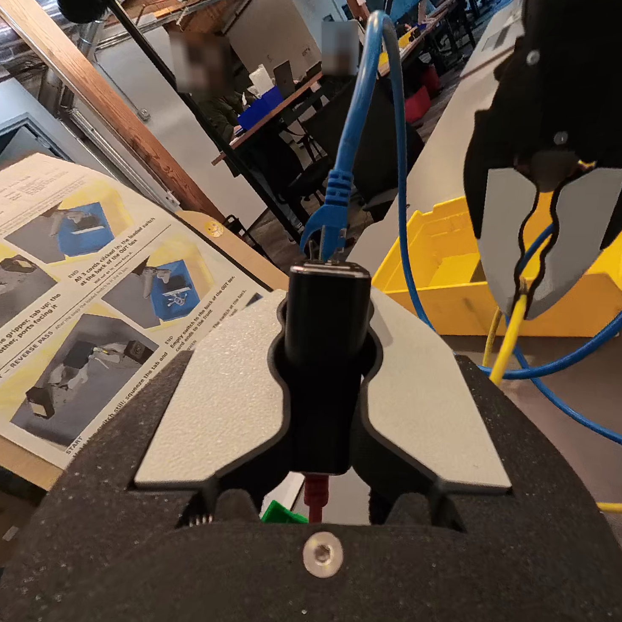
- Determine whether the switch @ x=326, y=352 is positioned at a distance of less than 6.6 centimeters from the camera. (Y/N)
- N
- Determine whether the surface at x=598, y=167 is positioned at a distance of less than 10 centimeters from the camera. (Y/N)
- N
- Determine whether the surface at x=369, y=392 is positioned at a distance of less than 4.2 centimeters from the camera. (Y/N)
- N
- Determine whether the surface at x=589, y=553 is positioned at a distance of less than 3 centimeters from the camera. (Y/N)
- N
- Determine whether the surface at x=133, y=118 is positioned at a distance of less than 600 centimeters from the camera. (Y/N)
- Y
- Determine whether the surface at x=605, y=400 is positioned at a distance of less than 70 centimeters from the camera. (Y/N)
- Y
